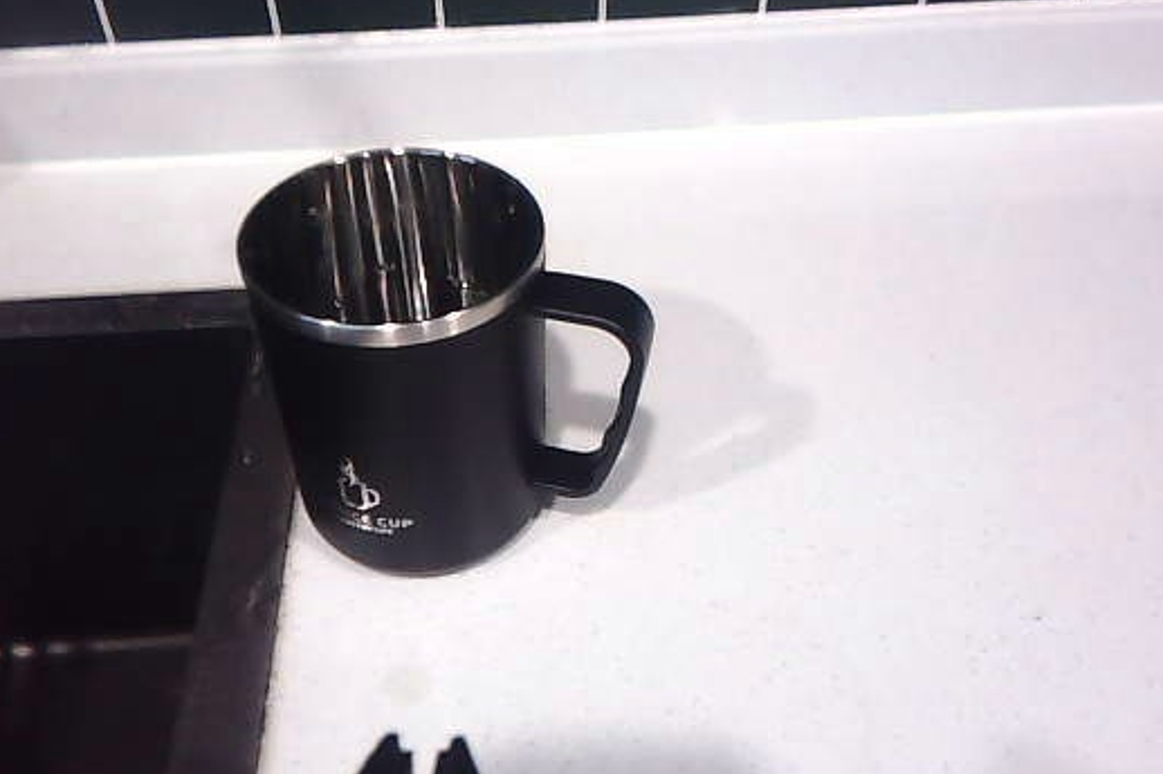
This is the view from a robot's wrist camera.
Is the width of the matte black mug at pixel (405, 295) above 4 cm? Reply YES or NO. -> YES
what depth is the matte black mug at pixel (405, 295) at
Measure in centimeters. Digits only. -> 33.3
